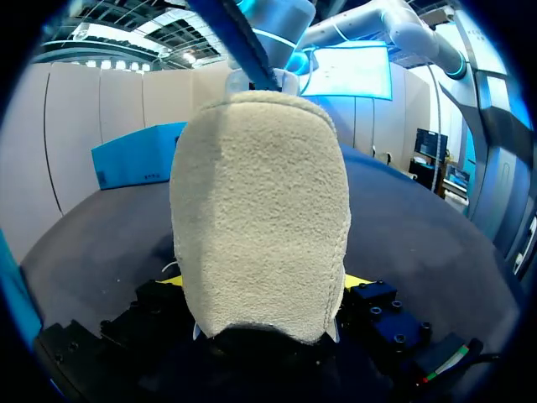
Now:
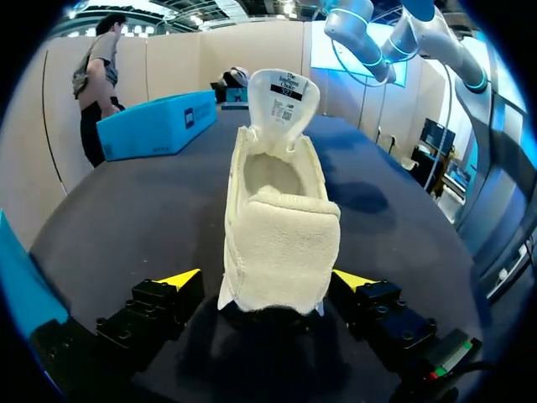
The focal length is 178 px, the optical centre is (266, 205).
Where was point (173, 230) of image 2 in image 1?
[153, 250]
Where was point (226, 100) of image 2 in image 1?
hidden
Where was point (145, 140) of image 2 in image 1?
[137, 167]
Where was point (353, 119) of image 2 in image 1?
[347, 141]
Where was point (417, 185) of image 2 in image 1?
[421, 187]
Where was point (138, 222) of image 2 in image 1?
[121, 242]
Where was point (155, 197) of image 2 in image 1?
[141, 219]
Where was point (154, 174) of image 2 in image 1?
[144, 199]
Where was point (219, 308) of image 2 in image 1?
[194, 338]
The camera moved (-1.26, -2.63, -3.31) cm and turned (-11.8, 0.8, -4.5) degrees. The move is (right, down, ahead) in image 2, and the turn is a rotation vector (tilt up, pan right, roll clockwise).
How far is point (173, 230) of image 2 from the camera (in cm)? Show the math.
Same point in image 1: (153, 250)
Lens distortion: too large to triangulate
Depth by eye ≈ 20.4 cm
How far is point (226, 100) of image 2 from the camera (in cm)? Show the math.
Same point in image 1: hidden, so can't triangulate
Depth by eye ≈ 166.4 cm
